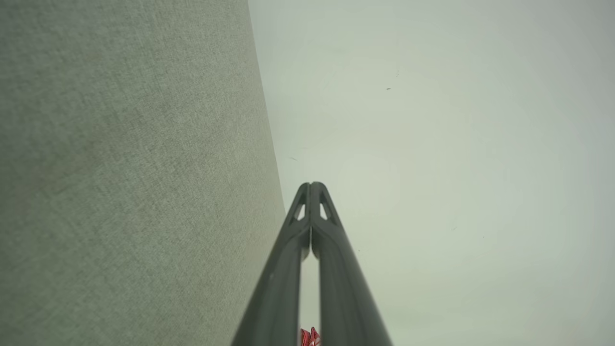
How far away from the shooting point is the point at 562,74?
41.2 cm
